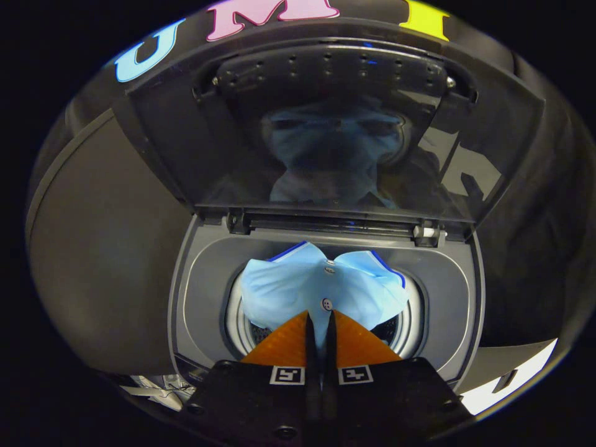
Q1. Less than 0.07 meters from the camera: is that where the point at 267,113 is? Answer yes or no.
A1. No.

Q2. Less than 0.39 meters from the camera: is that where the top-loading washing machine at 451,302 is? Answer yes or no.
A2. Yes.

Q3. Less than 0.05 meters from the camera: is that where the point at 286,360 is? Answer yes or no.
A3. No.

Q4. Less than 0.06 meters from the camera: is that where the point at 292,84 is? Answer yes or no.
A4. No.

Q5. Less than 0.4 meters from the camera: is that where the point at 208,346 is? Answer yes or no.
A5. Yes.

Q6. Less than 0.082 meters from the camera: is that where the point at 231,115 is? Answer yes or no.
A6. No.

